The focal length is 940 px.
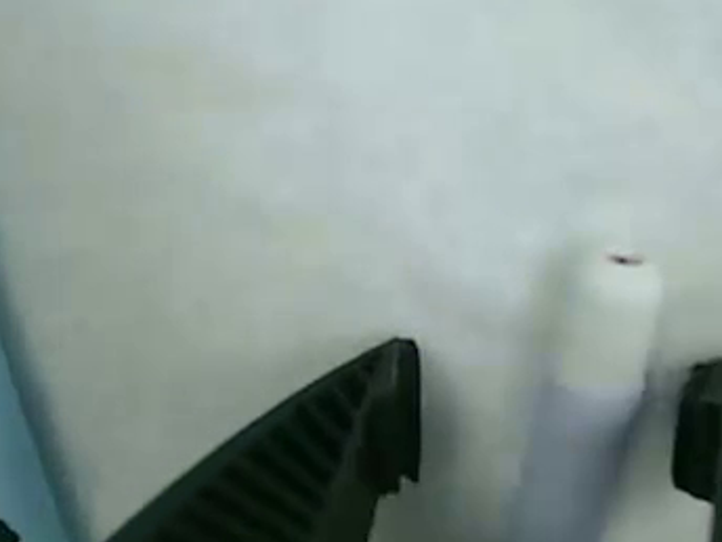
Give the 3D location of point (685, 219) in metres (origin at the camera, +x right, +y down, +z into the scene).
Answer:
(0.043, -0.007, 0.121)

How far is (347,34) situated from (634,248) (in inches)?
1.86

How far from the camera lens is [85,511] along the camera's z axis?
0.16m

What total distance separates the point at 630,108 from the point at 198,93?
0.06 metres

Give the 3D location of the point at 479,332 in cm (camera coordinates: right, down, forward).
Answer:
(1.7, 0.9, 13.3)

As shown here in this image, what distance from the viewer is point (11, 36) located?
0.13m

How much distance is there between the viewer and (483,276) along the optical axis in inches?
5.12

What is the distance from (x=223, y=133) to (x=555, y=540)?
3.02 inches

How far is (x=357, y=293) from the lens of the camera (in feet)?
0.44

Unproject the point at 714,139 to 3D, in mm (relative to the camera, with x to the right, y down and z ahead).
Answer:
(45, -17, 116)

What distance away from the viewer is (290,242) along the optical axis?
0.436 feet

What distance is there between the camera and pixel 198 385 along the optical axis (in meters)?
0.14

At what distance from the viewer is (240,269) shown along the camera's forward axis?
136mm

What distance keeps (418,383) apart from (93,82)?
0.195 ft

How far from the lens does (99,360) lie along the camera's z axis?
145 millimetres

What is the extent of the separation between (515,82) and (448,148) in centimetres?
1.2

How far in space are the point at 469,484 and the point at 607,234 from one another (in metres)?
0.04

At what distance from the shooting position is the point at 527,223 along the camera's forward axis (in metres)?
0.13
